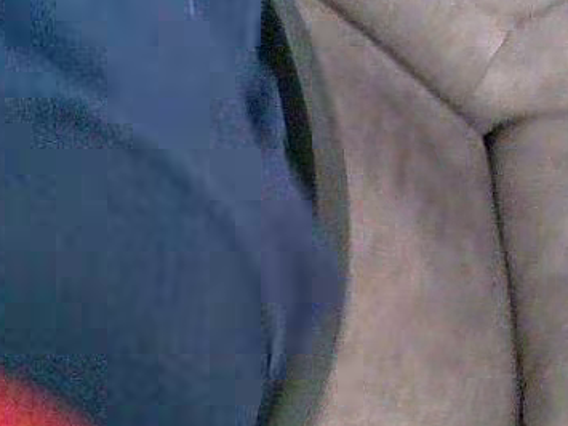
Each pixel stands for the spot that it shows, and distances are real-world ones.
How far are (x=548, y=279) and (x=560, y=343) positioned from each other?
0.269ft

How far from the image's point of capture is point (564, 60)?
2.811 feet

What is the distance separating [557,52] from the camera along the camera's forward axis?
2.792ft

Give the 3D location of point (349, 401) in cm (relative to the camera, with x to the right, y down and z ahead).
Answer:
(5.9, 16.8, 58.0)

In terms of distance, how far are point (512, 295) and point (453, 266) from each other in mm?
100

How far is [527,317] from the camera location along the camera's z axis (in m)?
0.711

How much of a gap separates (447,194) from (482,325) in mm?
159

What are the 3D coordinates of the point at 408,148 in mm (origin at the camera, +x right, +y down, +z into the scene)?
(143, -74, 739)

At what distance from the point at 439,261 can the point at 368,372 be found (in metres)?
0.159

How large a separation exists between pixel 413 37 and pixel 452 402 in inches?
18.08

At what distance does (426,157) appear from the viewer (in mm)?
757

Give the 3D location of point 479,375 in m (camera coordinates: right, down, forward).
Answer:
(0.200, 0.166, 0.656)

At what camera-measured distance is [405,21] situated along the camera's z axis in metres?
0.821

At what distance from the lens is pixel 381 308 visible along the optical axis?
0.607 m

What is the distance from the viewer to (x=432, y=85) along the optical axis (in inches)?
34.32

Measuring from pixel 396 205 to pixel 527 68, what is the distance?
34.0 cm

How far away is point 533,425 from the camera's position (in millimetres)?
650

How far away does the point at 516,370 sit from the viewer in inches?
27.08
